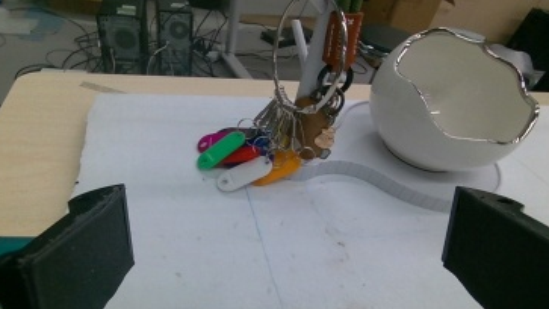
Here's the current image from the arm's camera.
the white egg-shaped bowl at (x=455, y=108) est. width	12.7 centimetres
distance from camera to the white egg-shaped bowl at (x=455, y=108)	33.9 centimetres
